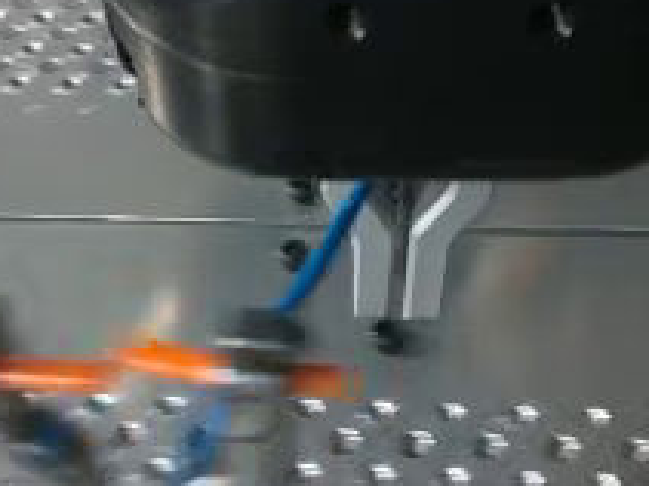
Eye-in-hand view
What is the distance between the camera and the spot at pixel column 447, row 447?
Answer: Looks like 257 mm.
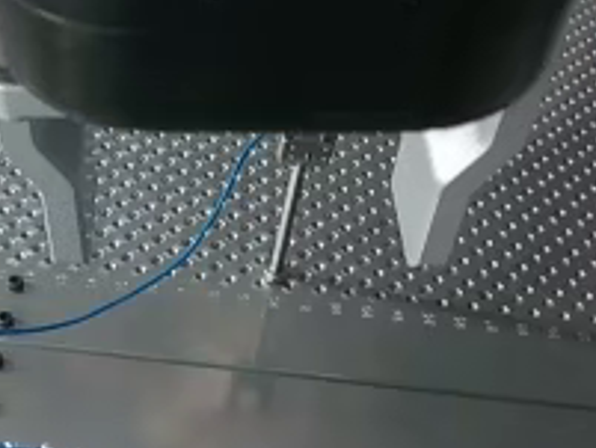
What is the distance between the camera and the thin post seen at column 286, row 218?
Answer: Looks like 561 mm.
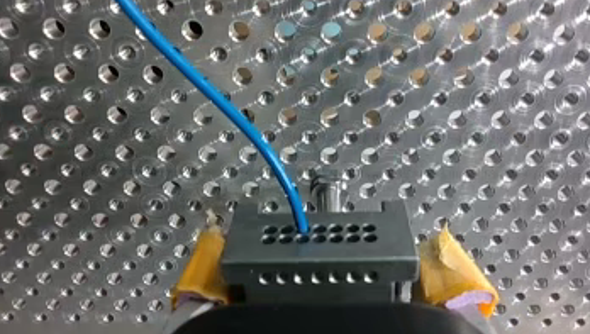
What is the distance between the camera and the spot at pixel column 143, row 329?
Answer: Looks like 315 mm.
